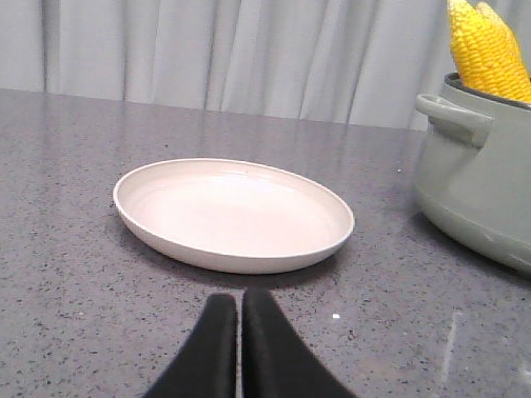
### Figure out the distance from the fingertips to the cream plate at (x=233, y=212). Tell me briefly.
It's 0.342 meters.

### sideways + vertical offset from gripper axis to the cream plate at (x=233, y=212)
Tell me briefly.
Move 0.001 meters right and 0.112 meters down.

